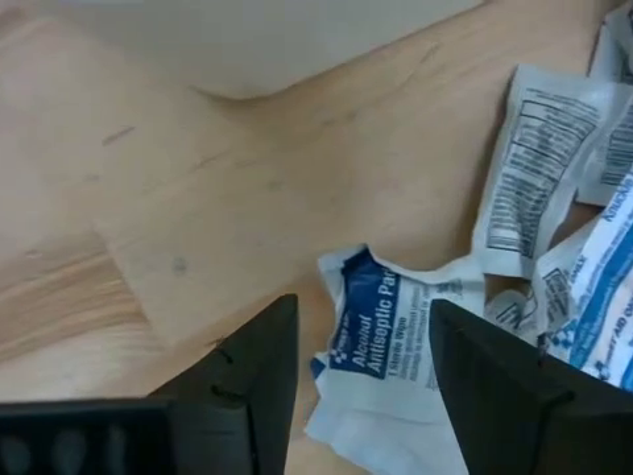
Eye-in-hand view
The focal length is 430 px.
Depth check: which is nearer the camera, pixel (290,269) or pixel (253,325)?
pixel (253,325)
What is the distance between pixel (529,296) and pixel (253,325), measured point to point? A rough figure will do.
80mm
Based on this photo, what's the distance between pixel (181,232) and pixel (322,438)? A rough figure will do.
74mm
